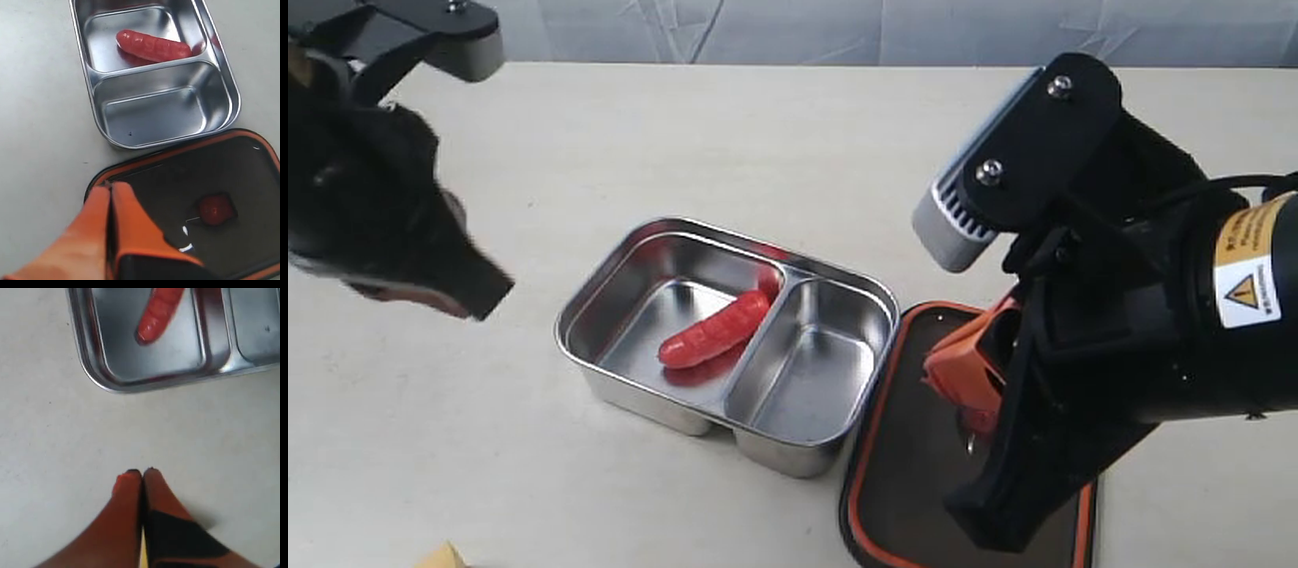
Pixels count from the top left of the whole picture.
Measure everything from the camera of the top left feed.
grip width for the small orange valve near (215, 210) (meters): 0.039
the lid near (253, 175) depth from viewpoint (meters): 0.332
